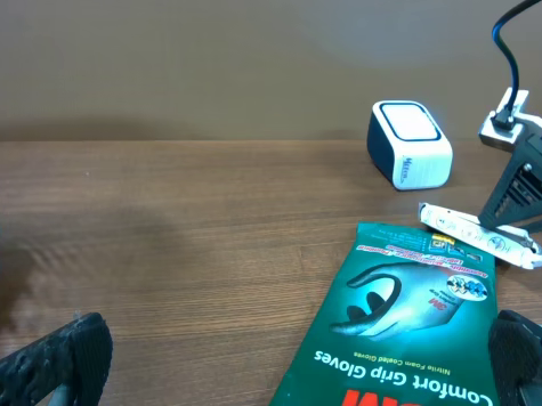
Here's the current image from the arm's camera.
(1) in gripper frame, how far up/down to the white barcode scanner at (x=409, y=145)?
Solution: down 2.9 inches
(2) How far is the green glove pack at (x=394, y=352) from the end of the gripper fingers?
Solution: 7.3 inches
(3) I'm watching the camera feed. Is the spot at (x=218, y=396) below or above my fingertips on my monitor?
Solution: below
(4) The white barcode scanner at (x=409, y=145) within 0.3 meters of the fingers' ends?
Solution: no
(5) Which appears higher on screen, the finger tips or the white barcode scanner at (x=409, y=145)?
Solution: the white barcode scanner at (x=409, y=145)
